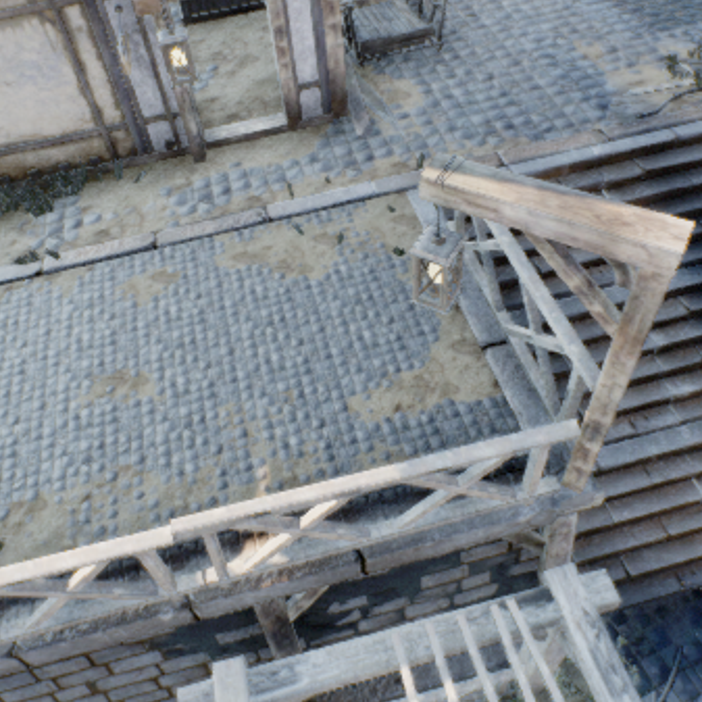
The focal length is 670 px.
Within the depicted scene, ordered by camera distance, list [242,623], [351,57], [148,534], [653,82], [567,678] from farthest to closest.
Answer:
[351,57], [653,82], [567,678], [242,623], [148,534]

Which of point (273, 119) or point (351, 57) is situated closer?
point (273, 119)

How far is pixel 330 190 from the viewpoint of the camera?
842cm

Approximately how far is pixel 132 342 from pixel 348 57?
19.8 ft

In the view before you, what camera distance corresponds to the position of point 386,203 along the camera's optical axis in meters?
8.30

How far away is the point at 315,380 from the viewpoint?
6823 mm

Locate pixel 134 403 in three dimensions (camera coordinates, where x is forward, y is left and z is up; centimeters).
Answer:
(679, 223, -50)

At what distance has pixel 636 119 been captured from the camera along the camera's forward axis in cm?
884

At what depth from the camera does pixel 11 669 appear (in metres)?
5.73

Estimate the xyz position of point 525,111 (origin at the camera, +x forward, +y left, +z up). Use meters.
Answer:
(9.22, -2.45, 3.42)

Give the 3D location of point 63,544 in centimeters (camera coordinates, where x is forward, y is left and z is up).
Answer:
(599, 254, -166)

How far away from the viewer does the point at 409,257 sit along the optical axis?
7730 mm

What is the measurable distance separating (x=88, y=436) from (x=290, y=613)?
2.55 meters

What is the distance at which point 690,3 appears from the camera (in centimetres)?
1064

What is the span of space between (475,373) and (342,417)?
1.39 metres

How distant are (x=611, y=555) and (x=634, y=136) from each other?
5.26 m

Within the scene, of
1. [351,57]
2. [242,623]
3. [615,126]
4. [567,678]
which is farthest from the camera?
[351,57]

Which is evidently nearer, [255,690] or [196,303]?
[255,690]

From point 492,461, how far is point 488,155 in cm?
489

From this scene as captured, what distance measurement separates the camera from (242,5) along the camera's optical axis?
11505mm

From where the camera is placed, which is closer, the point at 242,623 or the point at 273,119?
the point at 242,623

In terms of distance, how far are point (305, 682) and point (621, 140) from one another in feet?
23.9

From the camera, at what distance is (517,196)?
12.7ft
